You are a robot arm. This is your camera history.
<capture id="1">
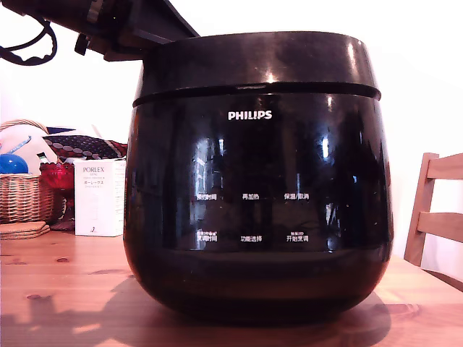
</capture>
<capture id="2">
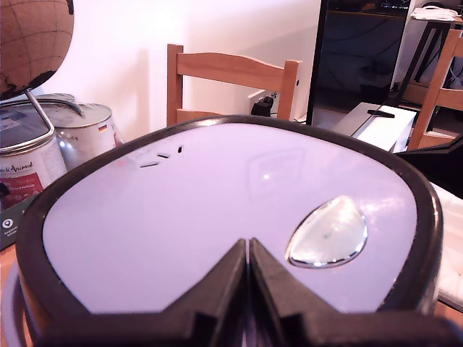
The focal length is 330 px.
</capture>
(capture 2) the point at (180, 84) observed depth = 0.794 metres
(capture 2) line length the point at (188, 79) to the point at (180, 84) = 0.159 metres
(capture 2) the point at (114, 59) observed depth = 0.725 metres
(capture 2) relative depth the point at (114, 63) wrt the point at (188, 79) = -0.216 metres
